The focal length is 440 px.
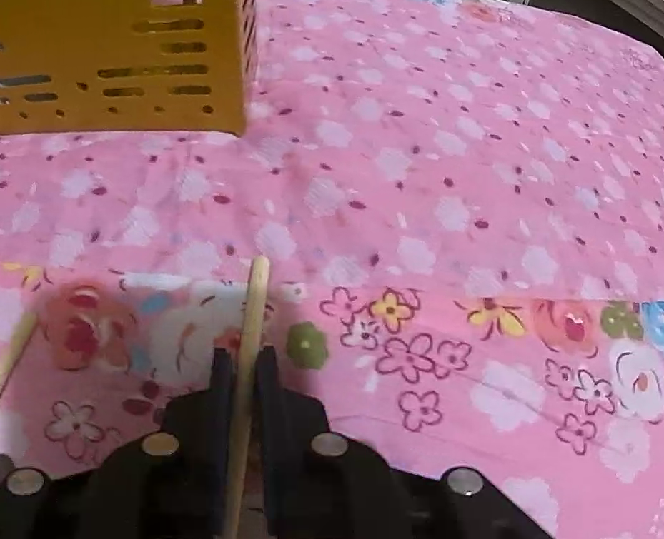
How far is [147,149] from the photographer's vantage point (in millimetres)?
173

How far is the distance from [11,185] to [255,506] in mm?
165

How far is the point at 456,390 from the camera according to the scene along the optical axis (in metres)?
0.13

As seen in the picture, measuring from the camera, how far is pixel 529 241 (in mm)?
168

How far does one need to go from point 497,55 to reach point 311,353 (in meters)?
0.24

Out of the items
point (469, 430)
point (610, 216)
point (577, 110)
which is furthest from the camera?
point (577, 110)

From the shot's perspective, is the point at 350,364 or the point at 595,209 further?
the point at 595,209

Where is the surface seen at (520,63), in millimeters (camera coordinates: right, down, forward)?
(135, -134, 257)

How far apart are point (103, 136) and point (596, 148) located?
26.3cm

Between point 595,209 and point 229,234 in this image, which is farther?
point 595,209

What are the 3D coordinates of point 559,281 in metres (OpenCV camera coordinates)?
(0.091, 0.006, 0.159)

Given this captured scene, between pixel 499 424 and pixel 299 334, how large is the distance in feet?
0.23

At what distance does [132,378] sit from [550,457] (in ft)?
0.44

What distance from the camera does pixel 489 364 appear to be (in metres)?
0.14

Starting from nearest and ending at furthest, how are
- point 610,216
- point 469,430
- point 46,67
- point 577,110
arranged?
point 469,430, point 46,67, point 610,216, point 577,110

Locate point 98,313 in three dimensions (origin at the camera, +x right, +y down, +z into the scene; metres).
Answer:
(-0.076, 0.015, 0.130)

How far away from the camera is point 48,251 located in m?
0.14

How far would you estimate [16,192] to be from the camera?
15.2 centimetres

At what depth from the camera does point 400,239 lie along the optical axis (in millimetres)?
160

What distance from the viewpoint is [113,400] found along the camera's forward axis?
0.378 ft

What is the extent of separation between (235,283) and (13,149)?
5.41 inches

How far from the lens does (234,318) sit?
0.445 ft

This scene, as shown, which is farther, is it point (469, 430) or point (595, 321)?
point (595, 321)
